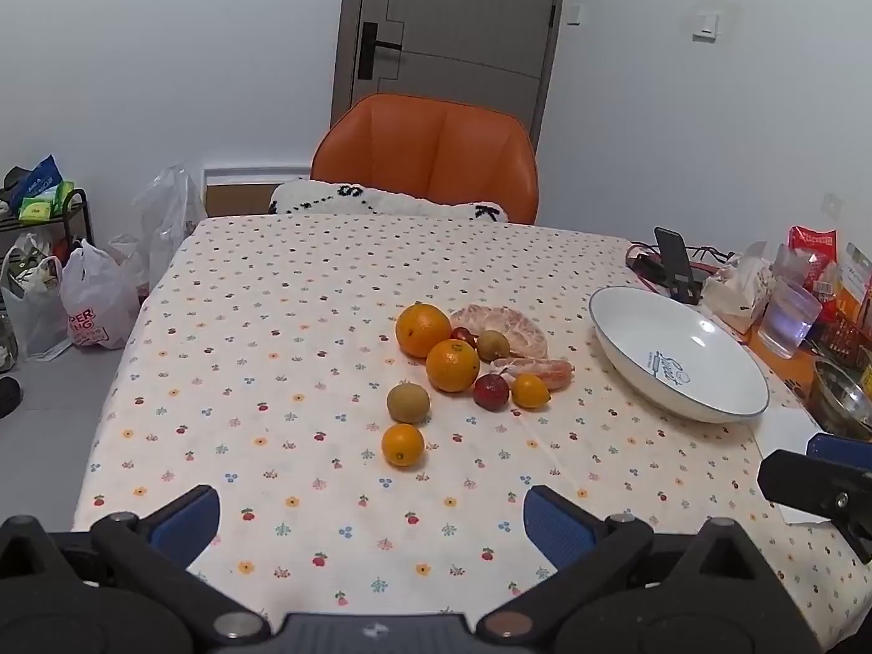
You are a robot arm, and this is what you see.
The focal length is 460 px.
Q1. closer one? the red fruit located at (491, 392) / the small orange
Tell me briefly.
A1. Pretty sure it's the small orange.

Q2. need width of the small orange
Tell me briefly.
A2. 2.6cm wide.

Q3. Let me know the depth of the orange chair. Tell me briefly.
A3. I'd say 91.6cm.

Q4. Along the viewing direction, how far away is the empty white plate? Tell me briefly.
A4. Roughly 43.4cm.

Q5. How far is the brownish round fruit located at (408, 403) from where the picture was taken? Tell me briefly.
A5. I'd say 29.5cm.

